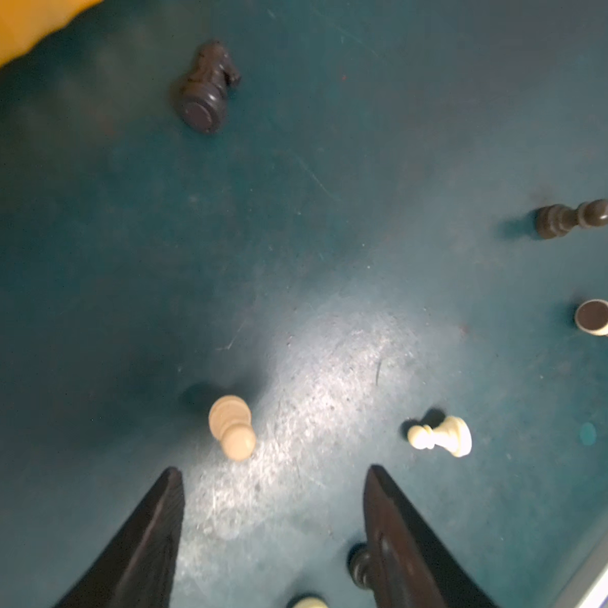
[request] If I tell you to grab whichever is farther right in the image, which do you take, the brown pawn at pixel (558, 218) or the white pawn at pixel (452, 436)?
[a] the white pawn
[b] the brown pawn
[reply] [b] the brown pawn
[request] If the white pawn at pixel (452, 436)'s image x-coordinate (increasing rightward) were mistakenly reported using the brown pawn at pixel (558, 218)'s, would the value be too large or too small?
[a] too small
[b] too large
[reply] [b] too large
